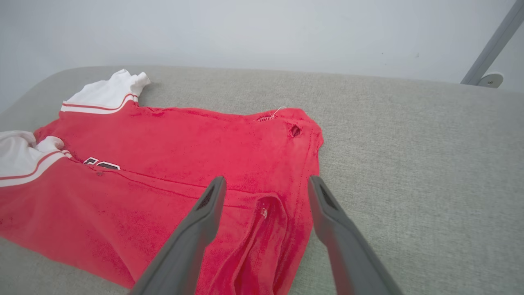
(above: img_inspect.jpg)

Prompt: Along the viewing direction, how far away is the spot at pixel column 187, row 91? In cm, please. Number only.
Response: 34

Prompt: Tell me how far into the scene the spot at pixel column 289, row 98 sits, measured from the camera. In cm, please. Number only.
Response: 29

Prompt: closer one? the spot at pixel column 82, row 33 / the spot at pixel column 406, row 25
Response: spot at pixel column 406, row 25

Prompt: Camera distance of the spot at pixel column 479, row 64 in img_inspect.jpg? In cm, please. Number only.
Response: 38

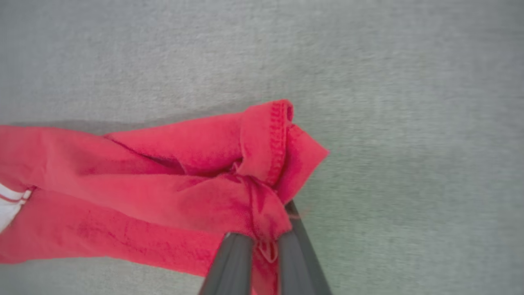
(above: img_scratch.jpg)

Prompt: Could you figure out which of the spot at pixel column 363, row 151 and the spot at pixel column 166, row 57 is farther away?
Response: spot at pixel column 166, row 57

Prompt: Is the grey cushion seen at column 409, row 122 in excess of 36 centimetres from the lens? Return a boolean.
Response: false

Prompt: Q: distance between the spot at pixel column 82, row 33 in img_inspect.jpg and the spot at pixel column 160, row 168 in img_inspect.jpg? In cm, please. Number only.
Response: 65

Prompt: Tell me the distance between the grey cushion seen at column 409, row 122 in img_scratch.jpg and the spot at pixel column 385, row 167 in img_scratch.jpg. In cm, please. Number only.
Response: 4

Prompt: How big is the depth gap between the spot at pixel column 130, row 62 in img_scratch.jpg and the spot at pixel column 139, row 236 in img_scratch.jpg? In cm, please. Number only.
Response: 3

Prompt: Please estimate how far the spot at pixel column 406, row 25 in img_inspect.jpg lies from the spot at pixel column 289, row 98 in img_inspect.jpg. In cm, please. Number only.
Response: 29

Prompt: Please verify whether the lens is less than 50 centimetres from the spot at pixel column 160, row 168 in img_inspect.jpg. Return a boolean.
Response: true

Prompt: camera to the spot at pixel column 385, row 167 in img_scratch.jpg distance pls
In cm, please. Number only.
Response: 15

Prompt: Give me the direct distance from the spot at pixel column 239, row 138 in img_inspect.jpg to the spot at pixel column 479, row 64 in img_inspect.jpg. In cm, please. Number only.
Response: 51

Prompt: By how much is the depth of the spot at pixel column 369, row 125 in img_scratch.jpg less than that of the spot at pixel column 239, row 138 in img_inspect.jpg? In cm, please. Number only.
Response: 9

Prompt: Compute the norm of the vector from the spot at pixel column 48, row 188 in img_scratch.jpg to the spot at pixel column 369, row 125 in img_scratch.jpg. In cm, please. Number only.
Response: 29

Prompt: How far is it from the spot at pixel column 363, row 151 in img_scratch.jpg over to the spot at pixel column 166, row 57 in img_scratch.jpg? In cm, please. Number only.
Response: 19

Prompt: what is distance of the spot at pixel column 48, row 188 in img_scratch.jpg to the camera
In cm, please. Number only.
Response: 18

